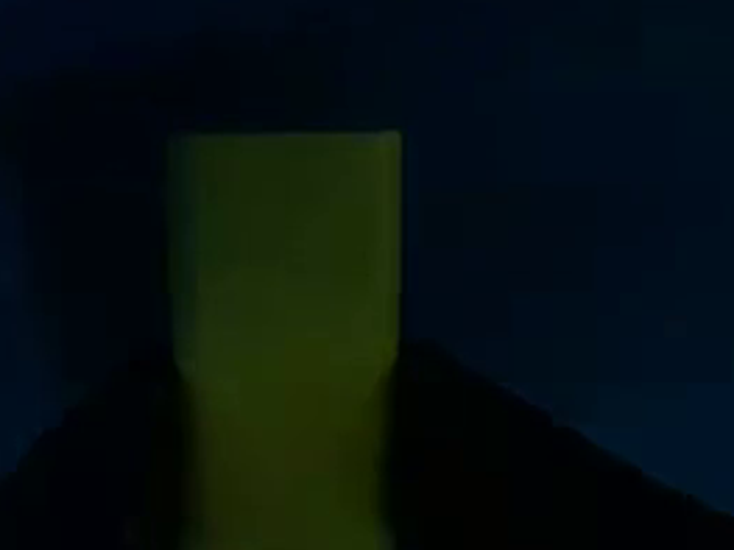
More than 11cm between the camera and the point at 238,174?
nope
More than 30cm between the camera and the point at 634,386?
nope
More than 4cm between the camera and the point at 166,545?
yep
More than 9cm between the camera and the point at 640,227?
yep
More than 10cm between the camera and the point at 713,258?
yep
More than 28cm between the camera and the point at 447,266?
nope
